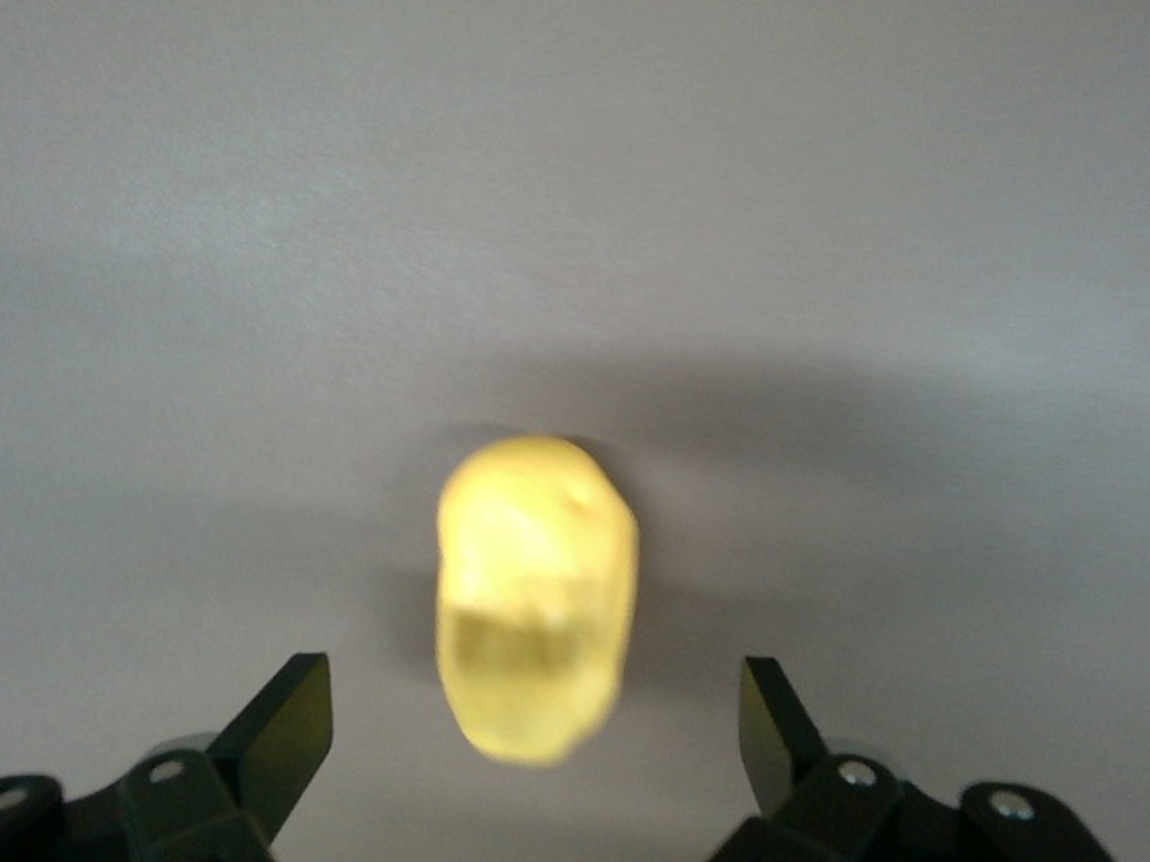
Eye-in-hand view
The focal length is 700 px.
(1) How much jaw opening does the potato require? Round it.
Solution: roughly 2 inches
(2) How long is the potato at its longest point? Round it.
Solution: Roughly 3 inches at its longest.
